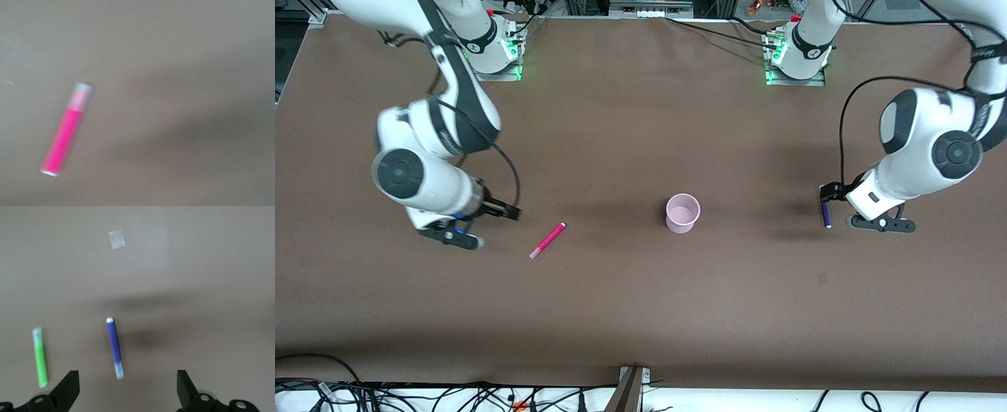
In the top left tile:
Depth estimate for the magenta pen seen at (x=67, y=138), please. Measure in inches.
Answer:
13.6 inches
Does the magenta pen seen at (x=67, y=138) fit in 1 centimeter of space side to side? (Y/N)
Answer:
N
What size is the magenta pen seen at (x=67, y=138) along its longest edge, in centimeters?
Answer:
13.5 centimeters
